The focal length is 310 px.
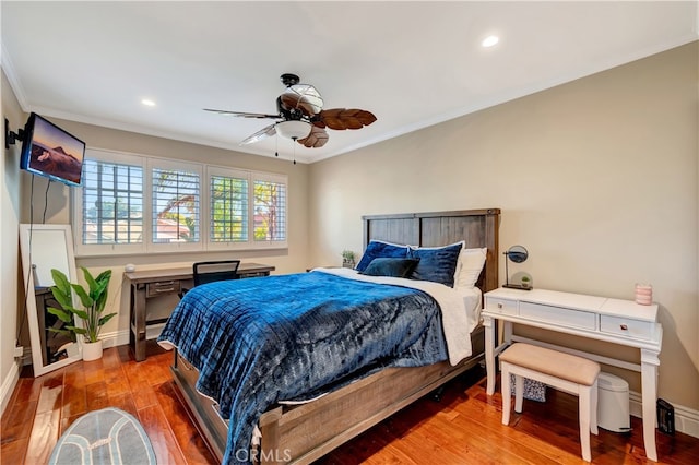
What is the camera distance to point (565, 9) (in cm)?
181

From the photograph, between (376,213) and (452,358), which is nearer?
(452,358)

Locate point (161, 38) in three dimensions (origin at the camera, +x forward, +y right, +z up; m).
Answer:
(2.09, -1.29, 1.33)

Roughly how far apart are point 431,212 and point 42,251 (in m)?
4.20

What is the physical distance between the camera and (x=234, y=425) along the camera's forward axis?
1.47 metres

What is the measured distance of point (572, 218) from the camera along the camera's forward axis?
2.57 meters

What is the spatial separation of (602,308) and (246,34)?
3038 millimetres

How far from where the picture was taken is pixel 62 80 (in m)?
2.66

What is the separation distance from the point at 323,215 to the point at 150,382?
3299mm

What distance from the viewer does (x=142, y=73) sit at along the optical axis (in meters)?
2.54

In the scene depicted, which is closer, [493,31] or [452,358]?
[493,31]

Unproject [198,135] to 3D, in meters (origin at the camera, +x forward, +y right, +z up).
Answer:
(4.17, -2.06, 1.32)

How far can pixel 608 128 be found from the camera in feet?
7.89

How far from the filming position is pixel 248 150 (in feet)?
15.6

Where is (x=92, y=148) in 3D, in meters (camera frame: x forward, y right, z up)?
(3.52, -2.96, 0.96)

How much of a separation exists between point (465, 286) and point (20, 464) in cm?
331

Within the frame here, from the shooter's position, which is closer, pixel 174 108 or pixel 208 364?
pixel 208 364

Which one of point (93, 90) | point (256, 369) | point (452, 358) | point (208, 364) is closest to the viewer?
point (256, 369)

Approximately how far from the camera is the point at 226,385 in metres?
1.64

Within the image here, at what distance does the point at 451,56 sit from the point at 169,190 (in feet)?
12.1

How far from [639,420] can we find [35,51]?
204 inches

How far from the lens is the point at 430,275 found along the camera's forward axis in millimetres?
2914

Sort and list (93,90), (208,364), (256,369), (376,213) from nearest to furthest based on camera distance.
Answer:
1. (256,369)
2. (208,364)
3. (93,90)
4. (376,213)
